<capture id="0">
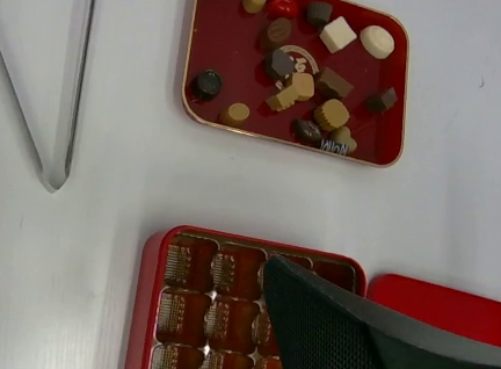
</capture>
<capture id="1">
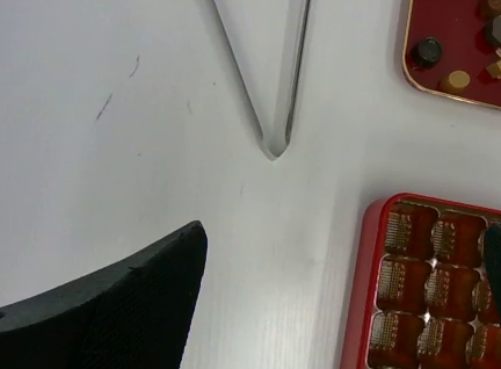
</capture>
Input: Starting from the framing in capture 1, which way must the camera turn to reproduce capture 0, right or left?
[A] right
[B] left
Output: A
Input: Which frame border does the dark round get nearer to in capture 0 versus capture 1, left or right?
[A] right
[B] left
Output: B
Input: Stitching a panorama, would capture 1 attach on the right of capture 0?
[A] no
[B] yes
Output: A
